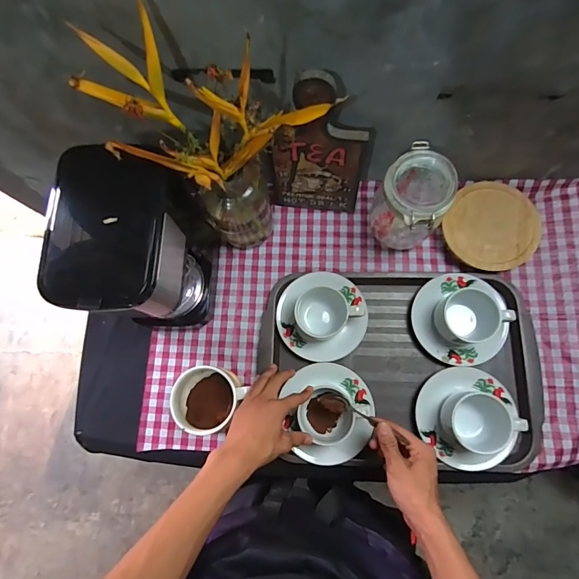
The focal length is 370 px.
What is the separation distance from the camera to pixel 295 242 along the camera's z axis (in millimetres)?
661

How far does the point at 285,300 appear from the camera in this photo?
2.040ft

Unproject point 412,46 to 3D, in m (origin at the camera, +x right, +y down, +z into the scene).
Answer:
(0.131, -0.258, 0.391)

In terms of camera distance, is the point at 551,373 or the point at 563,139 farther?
the point at 551,373

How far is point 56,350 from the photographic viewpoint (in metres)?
1.342

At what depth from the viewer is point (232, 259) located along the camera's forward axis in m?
0.663

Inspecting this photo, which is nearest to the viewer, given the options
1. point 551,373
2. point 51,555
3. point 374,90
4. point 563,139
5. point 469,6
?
point 469,6

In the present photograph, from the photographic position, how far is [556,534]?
1.101m

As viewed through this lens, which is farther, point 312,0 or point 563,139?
point 563,139

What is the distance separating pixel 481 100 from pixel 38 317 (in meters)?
1.522

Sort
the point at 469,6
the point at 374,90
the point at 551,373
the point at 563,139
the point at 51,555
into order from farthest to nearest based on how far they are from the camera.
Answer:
the point at 51,555
the point at 551,373
the point at 563,139
the point at 374,90
the point at 469,6

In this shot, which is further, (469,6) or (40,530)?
(40,530)

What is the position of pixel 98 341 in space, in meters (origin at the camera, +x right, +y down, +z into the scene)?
(-0.333, 0.091, 0.642)

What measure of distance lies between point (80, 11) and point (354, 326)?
0.520 m

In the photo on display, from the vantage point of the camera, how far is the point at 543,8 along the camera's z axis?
345mm

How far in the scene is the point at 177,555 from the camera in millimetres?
337

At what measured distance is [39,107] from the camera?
0.525 metres

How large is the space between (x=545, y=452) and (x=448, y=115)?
0.506 m

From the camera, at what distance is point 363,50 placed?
40.1cm

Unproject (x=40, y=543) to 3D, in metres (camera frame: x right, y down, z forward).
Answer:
(-0.779, 0.797, 1.155)

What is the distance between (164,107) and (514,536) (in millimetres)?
1426

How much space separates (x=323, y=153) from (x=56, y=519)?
1370mm

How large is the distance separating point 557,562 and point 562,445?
2.888ft
